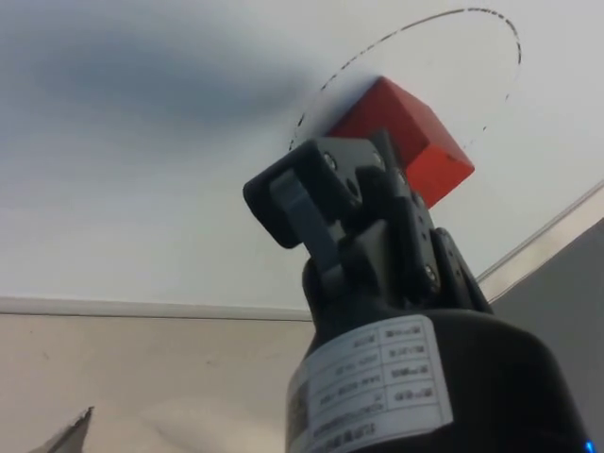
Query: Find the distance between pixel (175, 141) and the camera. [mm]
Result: 274
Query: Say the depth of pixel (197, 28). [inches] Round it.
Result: 9
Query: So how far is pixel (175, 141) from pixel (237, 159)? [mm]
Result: 38
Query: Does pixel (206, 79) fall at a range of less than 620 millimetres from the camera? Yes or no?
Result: Yes
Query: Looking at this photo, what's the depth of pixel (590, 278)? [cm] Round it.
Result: 63
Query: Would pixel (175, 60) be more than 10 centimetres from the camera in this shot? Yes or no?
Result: Yes
